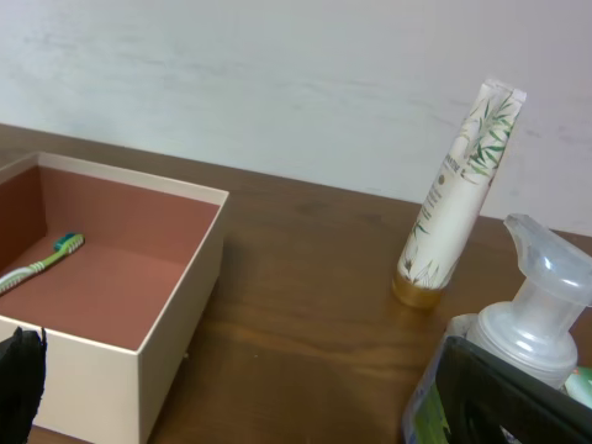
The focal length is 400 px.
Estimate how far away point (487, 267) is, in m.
0.464
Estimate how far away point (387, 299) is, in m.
0.390
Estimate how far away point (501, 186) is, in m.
0.552
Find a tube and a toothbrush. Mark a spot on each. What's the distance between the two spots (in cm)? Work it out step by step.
Tube: pixel (438, 234), depth ≈ 34.0 cm
Toothbrush: pixel (72, 241), depth ≈ 39.2 cm
Offset in the image plane ≈ 33.4 cm
Depth offset = 39.2 - 34.0 = 5.2 cm
Total distance = √(offset in the image plane² + depth offset²) = √(33.4² + 5.2²) = 33.8 cm
